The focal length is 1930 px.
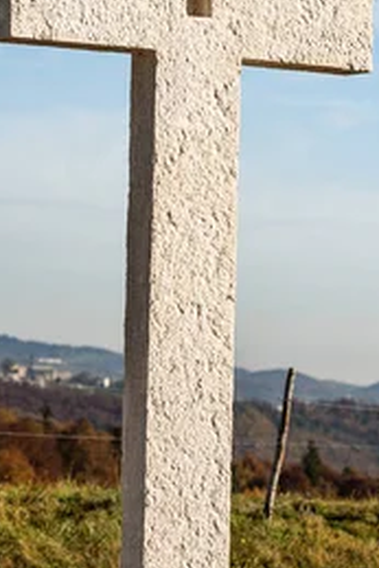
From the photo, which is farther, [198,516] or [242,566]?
[242,566]

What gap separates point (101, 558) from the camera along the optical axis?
1543 centimetres

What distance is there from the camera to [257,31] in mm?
7205

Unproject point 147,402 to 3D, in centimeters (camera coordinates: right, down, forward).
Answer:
(-15, 41, 675)

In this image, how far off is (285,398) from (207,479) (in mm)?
13578

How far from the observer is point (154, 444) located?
677 centimetres

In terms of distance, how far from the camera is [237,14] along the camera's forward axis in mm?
7153

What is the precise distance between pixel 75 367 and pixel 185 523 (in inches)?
1736

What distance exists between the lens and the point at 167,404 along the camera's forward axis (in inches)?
267

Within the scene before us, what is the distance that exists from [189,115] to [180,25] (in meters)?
0.33

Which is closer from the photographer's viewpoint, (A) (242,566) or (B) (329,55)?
(B) (329,55)

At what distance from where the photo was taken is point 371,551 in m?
17.0

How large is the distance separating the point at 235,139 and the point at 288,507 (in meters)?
11.7

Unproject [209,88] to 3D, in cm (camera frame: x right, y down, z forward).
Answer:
(7, -71, 701)

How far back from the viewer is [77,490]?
17.5 m

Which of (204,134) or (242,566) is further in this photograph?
(242,566)

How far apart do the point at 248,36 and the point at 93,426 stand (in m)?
19.7

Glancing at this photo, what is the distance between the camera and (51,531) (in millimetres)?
15853

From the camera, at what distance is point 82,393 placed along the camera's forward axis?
35.4 meters

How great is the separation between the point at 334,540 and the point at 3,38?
11.1 meters

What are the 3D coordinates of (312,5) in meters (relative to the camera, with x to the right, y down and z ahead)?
(0.47, -1.06, 7.38)
